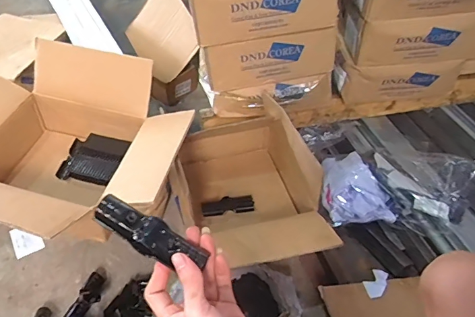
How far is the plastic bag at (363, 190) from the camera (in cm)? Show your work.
Edge pixels: (321, 202), (393, 202)
Physical span ≈ 18.1 cm
Span in the image = 393 - 321 = 72 px
Focal length ≈ 410 px
Distance = focal length * physical span / span in the image = 410 * 18.1 / 72 = 103.1 cm
